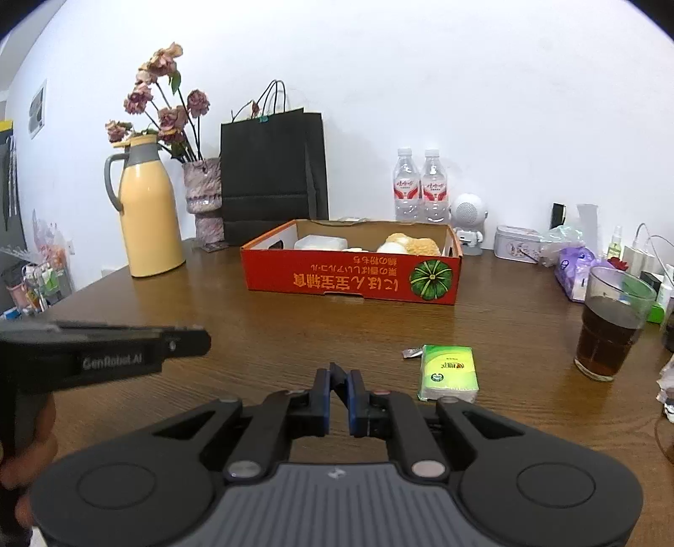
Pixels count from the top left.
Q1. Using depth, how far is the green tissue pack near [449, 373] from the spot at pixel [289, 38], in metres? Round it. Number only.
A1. 0.86

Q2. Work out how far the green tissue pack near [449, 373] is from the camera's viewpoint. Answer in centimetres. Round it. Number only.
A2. 26

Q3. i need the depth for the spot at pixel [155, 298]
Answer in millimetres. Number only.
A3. 487

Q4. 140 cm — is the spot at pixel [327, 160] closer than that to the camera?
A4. yes

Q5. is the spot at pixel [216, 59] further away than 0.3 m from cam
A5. yes

